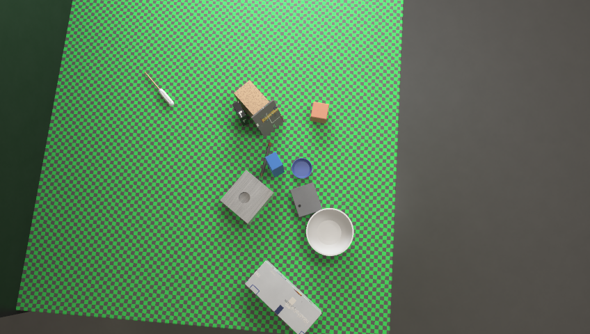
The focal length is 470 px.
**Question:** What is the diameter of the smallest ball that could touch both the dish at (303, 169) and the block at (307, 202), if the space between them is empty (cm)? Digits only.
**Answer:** 1.8

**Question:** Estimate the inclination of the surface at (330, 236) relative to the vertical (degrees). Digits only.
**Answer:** 90

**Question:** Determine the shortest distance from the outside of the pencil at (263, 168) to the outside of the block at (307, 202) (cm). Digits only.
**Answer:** 7.7

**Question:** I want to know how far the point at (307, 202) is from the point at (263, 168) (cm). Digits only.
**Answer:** 13.8

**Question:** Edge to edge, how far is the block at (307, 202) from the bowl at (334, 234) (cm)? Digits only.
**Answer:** 0.5

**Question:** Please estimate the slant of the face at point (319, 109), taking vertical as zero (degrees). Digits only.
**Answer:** 90

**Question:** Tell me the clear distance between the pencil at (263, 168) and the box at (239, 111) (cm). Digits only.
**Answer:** 7.0

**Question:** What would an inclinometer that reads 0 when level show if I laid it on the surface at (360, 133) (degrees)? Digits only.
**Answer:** 0

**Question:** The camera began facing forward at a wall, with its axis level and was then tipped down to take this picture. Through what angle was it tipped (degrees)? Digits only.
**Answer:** 79

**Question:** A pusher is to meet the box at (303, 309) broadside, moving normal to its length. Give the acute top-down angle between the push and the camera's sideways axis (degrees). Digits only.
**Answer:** 43

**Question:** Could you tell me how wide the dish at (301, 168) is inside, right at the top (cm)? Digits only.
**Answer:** 4.8

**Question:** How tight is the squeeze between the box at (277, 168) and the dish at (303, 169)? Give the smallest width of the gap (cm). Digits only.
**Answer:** 1.8

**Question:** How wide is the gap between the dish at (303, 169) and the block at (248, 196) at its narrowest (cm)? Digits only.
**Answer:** 6.6

